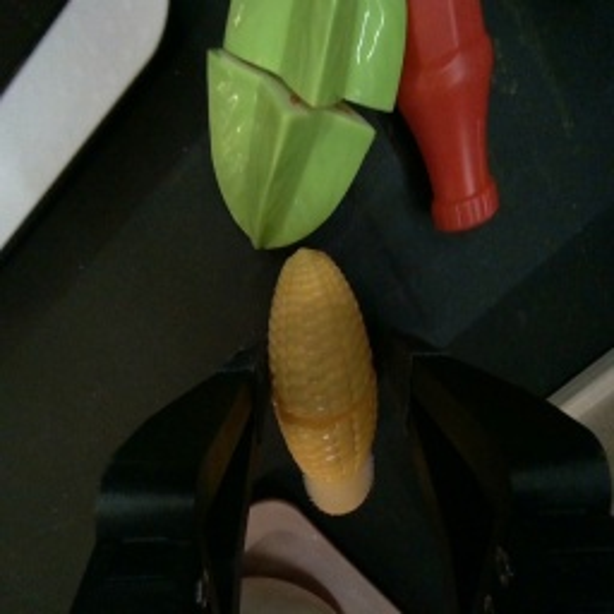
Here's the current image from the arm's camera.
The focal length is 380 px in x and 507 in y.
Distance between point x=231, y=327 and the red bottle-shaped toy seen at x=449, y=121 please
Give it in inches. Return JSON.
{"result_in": 3.9}
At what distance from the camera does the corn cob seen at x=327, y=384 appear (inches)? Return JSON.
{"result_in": 5.0}
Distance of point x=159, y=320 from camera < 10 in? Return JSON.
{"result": true}
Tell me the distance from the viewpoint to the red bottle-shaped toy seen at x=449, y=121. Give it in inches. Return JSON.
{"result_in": 4.6}
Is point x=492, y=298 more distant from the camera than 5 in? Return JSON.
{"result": true}
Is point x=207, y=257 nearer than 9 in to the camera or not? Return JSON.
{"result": true}
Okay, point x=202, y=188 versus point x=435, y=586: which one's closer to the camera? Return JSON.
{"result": "point x=202, y=188"}
